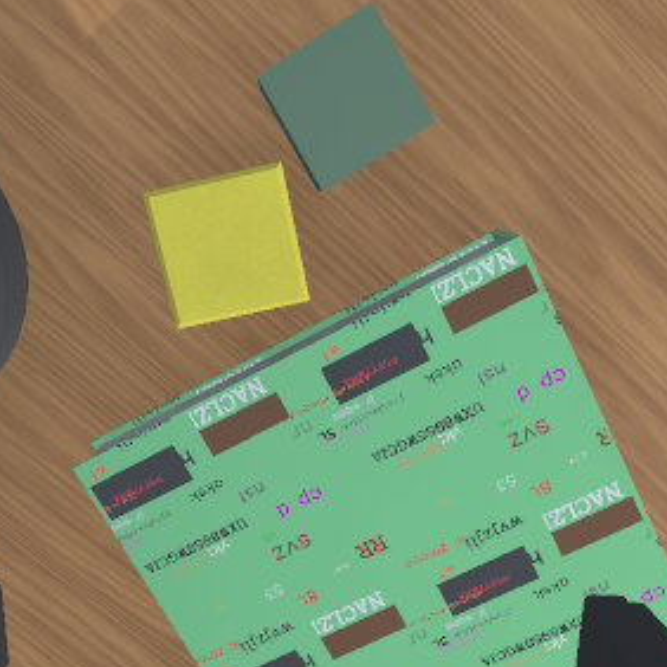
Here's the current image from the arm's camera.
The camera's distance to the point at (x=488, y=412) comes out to 19 cm.
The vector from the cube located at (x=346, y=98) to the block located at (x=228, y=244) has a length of 4 cm.
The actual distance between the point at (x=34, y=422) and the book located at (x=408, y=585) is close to 11 cm.
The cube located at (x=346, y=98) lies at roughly 16 cm from the camera.
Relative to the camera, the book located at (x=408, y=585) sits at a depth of 20 cm.
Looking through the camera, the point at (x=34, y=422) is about 20 cm away.
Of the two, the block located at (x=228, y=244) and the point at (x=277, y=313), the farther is the point at (x=277, y=313).
